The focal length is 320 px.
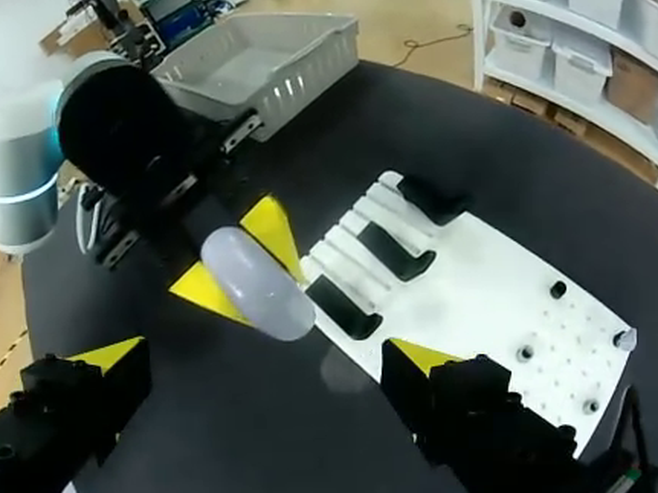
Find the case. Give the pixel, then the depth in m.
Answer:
[255, 284], 0.113 m

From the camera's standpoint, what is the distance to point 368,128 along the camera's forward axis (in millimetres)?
359

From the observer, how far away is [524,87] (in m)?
1.20

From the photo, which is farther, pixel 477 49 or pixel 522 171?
pixel 477 49

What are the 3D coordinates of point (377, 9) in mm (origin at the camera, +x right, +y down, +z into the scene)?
(501, -1975, 2181)

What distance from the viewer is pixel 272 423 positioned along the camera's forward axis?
222mm

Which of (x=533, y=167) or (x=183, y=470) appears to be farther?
(x=533, y=167)

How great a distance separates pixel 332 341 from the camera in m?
0.25

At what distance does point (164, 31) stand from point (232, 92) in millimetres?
3188

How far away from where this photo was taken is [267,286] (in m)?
0.11

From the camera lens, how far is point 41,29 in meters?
1.73

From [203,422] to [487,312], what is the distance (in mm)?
245

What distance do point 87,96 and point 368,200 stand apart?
0.24 metres

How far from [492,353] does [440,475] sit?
0.10 metres

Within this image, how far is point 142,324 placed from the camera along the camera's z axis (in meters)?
0.29

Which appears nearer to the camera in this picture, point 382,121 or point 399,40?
point 382,121

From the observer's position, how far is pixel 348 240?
282 millimetres

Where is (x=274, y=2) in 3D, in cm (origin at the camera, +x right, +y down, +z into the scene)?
(-51.4, -279.6, 288.8)
